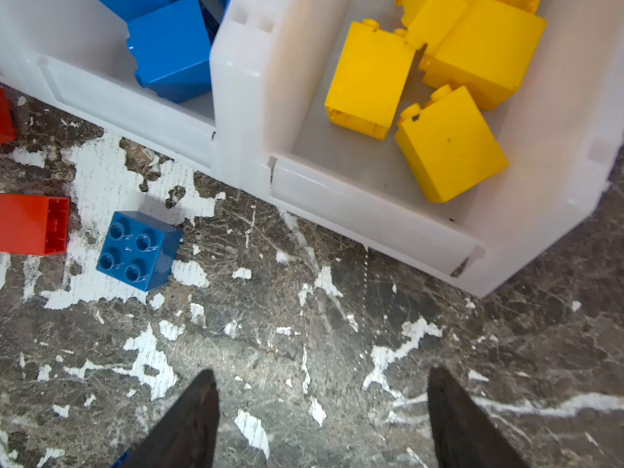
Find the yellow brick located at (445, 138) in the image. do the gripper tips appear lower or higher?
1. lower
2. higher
1. lower
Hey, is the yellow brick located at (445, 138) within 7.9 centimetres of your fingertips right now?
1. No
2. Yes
1. No
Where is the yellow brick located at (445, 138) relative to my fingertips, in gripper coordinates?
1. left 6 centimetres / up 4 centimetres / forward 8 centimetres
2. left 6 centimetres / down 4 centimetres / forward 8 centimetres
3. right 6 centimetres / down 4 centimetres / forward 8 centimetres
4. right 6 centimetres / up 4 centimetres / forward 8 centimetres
4. right 6 centimetres / up 4 centimetres / forward 8 centimetres
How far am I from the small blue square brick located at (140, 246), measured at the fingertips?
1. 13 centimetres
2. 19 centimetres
1. 13 centimetres
